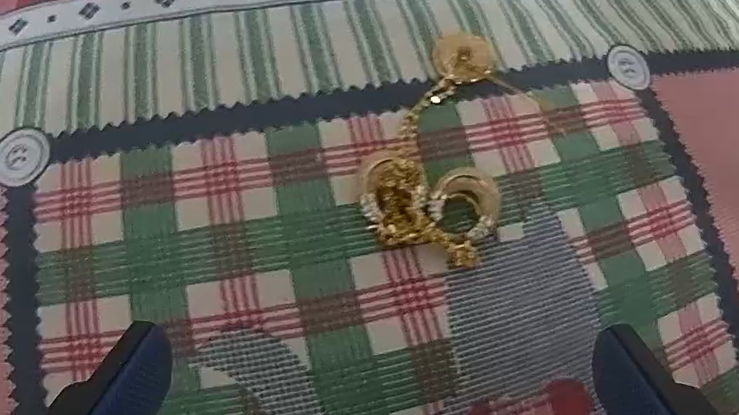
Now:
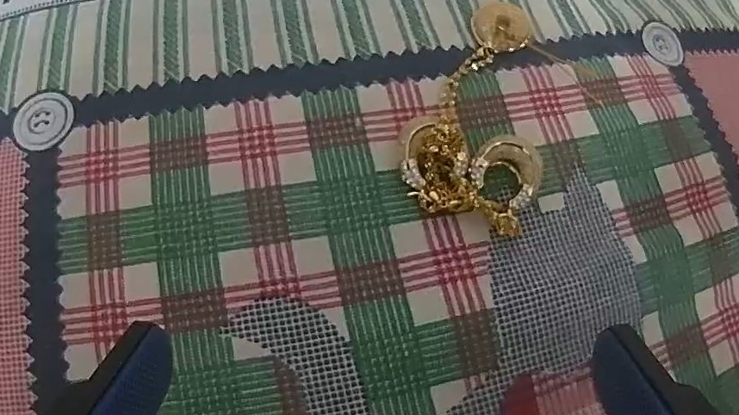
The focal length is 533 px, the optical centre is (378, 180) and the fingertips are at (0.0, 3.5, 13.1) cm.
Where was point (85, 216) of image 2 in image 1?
[61, 250]
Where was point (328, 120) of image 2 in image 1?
[290, 156]
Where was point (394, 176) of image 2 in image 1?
[353, 210]
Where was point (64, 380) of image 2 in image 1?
[44, 405]
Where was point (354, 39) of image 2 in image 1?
[317, 73]
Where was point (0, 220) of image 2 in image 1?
out of view
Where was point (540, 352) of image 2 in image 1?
[498, 379]
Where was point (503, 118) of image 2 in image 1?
[463, 149]
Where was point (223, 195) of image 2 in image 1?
[190, 230]
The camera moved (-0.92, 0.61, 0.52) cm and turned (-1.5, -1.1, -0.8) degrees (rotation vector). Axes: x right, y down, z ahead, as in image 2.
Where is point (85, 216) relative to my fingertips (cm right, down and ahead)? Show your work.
Same point in image 1: (61, 250)
Lens distortion: too large to triangulate
Depth by eye ≈ 14.2 cm
Right of the camera ≈ -8.8 cm
Down from the camera ≈ 1.1 cm
From the fingertips = (right, down, depth) - fingertips = (-8.8, 1.1, 14.2) - (0.0, 3.5, 13.1) = (-8.8, -2.4, 1.1) cm
Between the fingers? no
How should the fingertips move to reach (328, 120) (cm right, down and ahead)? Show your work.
Same point in image 1: (290, 156)
Lens distortion: small
With the camera's turn undone = (290, 156) rotated by (1.5, 1.1, 0.8) degrees = (301, 141)
Parallax in x = 301 - 328 = -27 px
Pixels from centre = 301 - 378 = -77 px
Depth = (focal length · move right - pixels from centre · move ahead) / parallax = (533 · (-0.92) - (-77) · 0.52) / (-27) = (-490.36 - (-40.04)) / (-27) = -450.32 / (-27) = 16.7 cm
Right of the camera = (x - centre x) · depth / focal length = (328 - 378) · 16.7 / 533 = -1.6 cm
Down from the camera = (y - centre y) · depth / focal length = (120 - 180) · 16.7 / 533 = -1.9 cm
From the fingertips = (right, down, depth) - fingertips = (-1.6, -1.9, 16.7) - (0.0, 3.5, 13.1) = (-1.6, -5.4, 3.6) cm
Between the fingers? no
